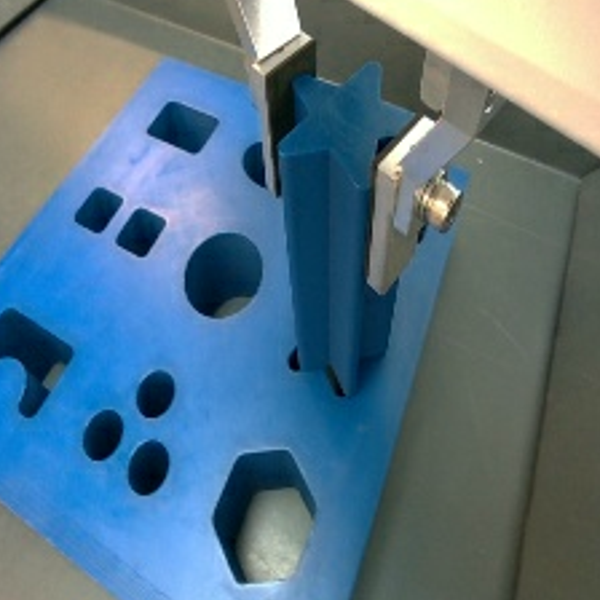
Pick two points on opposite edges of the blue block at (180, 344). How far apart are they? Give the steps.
Actual size ≈ 22.1 cm
Edge pixels: (25, 234), (381, 487)
Size in the image = √((381 − 25)² + (487 − 234)²) = 437 px
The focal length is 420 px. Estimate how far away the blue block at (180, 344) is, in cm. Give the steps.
Depth = focal length × actual size / size in the image = 420 × 22.1 / 437 = 21.2 cm
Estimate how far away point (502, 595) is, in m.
0.20
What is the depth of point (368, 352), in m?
0.18
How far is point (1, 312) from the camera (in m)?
0.22
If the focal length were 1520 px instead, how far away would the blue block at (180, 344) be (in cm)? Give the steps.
Depth = focal length × actual size / size in the image = 1520 × 22.1 / 437 = 76.9 cm
